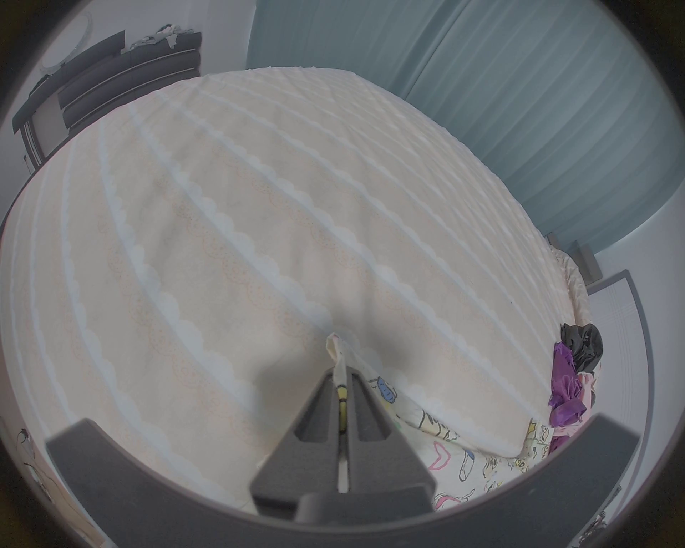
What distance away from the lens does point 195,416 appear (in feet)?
0.275

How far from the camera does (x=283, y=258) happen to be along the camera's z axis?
15.3 centimetres

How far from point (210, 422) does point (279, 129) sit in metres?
0.349

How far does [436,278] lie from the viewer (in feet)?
0.678

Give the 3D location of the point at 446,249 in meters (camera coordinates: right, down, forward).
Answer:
(0.147, -0.035, 0.238)

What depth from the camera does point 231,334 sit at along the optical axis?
11.6cm

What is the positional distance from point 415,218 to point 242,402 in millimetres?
273

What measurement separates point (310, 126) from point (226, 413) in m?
0.379

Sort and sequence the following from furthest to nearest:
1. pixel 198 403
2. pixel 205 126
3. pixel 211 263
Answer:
pixel 205 126
pixel 211 263
pixel 198 403

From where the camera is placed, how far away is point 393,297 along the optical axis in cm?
17.5

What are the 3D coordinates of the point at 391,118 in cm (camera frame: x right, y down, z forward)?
(14.4, -44.7, 42.4)

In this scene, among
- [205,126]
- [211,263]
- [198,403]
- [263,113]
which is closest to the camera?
[198,403]

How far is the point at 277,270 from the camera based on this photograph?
0.147 meters

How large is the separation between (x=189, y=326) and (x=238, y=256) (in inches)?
2.62

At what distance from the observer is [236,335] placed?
0.117 m

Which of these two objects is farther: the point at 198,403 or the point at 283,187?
the point at 283,187

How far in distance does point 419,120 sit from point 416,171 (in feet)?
1.535

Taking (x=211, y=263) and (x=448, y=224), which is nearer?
(x=211, y=263)

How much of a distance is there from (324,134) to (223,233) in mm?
237

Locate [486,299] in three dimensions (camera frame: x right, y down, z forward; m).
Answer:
(0.214, 0.038, 0.230)

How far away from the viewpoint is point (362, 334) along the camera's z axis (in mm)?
149

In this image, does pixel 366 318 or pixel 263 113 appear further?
pixel 263 113

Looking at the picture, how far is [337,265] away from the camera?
16.8cm
